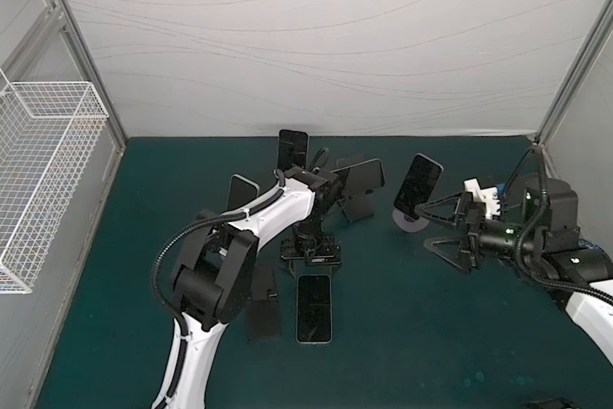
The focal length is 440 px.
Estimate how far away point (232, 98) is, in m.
1.16
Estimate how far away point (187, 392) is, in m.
0.62
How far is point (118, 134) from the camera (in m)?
1.22
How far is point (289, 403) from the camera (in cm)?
79.8
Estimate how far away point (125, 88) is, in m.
1.15
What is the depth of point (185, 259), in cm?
58.4
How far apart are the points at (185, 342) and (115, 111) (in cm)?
79.9
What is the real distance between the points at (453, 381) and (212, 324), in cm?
51.0
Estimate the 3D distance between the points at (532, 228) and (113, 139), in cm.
108.1
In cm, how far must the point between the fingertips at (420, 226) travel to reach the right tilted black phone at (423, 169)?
25.9
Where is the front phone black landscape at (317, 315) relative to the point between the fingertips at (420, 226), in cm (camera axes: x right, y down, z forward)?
-17.4, 19.5, 15.4
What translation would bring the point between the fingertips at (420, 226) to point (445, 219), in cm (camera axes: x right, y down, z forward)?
1.7, -2.0, -8.3
